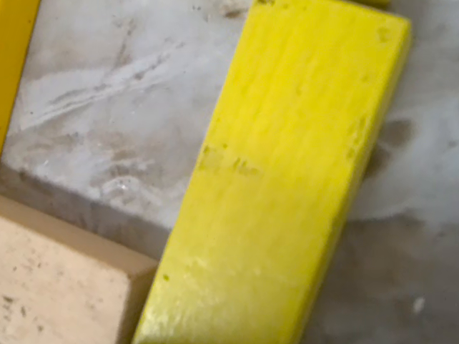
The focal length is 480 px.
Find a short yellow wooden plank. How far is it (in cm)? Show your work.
Position in the image: (259, 202)
Endpoints: (178, 214), (326, 268)
Apparent size = √((326 − 178)² + (268 − 214)²) = 158 px
True size ≈ 3.0 cm
Distance = focal length × true size / apparent size = 480 × 3.0 / 158 = 9.1 cm
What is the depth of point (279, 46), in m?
0.091
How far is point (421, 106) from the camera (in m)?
0.092
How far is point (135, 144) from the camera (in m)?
0.119
